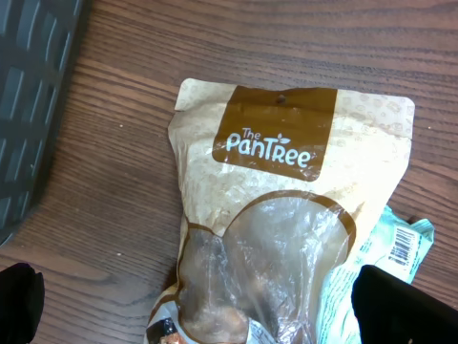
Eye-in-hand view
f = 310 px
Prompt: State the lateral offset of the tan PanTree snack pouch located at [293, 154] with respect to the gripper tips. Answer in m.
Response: 0.07 m right

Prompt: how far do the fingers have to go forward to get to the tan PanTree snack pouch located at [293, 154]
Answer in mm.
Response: 109 mm

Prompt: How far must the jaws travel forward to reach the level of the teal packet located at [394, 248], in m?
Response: 0.10 m

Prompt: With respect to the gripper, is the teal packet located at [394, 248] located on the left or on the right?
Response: right

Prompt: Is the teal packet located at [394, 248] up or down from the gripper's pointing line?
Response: down

